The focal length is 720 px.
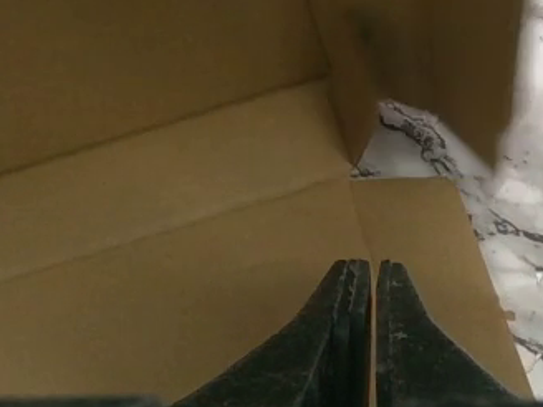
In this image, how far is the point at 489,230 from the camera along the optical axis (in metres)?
0.18

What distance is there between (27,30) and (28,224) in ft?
0.19

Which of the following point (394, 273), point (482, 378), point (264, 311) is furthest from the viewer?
point (264, 311)

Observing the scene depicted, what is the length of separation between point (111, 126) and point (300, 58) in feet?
0.18

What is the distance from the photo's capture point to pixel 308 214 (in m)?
0.20

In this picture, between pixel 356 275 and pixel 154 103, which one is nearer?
pixel 356 275

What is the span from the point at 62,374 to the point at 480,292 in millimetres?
109

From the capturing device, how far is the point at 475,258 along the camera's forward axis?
0.18 metres

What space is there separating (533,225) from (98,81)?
119 millimetres

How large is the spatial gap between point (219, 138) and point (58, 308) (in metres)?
0.06

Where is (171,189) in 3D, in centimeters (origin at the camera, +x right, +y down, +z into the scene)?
(-2.6, -0.4, 20.6)

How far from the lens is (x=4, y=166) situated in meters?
0.21

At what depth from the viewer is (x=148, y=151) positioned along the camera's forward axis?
0.21 metres

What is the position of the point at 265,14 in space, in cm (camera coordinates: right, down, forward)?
(-0.1, -4.9, 18.6)

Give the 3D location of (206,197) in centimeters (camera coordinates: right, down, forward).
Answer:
(-1.7, -0.2, 20.3)

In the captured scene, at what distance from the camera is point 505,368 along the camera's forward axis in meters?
0.17

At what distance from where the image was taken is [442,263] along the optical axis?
0.18 meters

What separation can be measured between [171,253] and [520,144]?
0.10 metres

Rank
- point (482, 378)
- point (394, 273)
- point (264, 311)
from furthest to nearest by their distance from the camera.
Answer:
point (264, 311)
point (394, 273)
point (482, 378)

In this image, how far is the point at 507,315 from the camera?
17.6cm

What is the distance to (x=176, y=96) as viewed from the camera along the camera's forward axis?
0.667 ft

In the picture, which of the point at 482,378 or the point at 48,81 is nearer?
the point at 482,378

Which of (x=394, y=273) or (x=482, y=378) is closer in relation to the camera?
(x=482, y=378)
